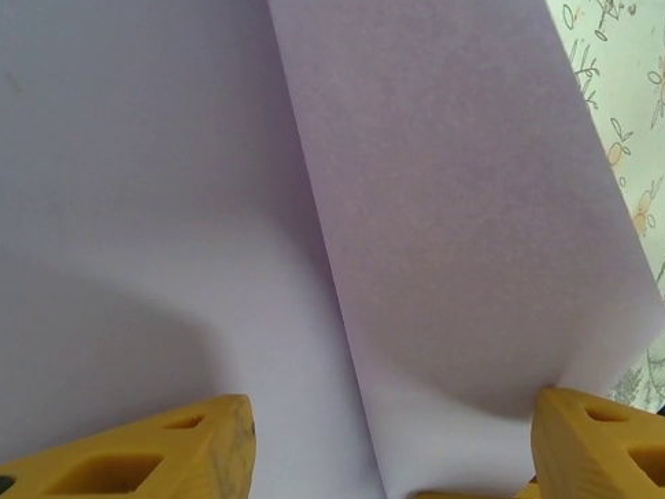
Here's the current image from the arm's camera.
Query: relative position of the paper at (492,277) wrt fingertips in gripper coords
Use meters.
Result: Head 0.017 m to the right, 0.024 m up and 0.008 m forward.
